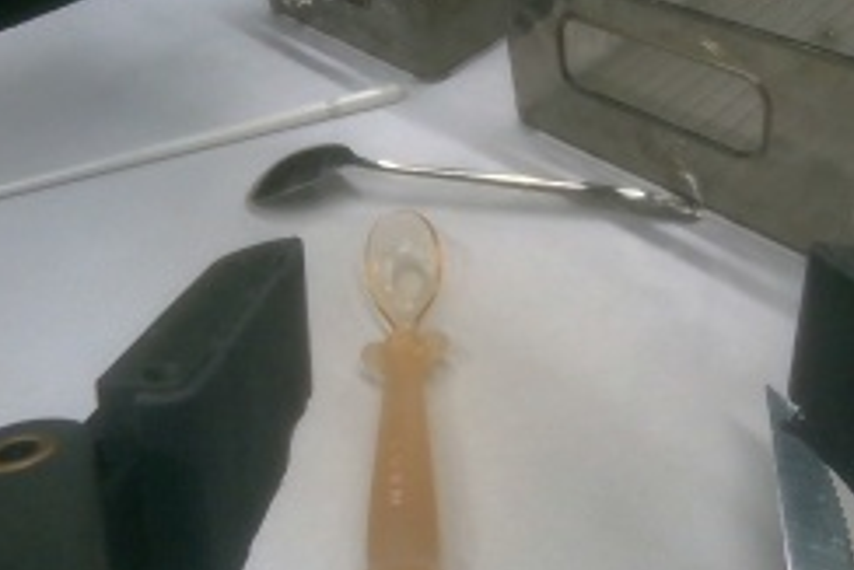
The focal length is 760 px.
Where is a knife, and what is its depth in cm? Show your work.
Position in the image: (813, 529)
Endpoints: (786, 526), (841, 517)
Size in the image = sqrt((841 - 786)^2 + (526 - 517)^2) = 56 px
Real size: about 1.3 cm
Depth = focal length * real size / size in the image = 760 * 1.3 / 56 = 17.6 cm
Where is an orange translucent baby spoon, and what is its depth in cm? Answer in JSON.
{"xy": [404, 250], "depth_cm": 28.2}
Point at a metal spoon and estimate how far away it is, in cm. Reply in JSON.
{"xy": [306, 169], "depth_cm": 31.9}
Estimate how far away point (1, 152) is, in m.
0.372
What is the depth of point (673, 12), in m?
0.230
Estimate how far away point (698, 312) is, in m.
0.242
